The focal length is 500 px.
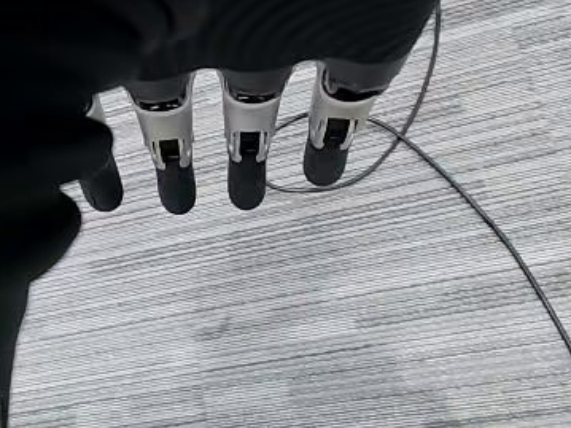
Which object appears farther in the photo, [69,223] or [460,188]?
[460,188]

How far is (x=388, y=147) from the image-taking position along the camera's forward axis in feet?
2.246

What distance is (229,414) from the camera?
0.633 metres

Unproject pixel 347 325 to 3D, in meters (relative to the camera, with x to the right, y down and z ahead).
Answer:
(0.076, 0.141, 0.643)

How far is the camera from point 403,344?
0.633 metres

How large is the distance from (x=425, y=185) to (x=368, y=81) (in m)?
0.559

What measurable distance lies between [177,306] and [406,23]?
0.625 metres

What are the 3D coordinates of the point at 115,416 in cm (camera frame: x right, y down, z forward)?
(-23.4, 28.0, 65.3)

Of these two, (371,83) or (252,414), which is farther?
(252,414)

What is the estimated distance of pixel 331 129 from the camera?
0.168m

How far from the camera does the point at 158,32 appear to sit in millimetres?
61

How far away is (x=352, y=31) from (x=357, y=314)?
581mm

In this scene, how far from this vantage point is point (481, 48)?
0.707 metres

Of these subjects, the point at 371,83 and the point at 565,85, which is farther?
the point at 565,85

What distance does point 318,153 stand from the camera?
0.181 meters

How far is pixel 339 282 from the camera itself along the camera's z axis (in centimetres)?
65.5

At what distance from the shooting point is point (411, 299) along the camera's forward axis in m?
0.644

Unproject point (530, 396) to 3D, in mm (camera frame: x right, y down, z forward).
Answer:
(275, 210, 615)

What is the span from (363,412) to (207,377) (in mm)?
199

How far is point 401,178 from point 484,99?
0.140 m

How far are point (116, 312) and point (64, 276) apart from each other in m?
0.106

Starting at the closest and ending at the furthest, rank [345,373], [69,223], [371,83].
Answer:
[69,223] < [371,83] < [345,373]

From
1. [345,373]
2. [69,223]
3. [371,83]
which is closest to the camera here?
[69,223]
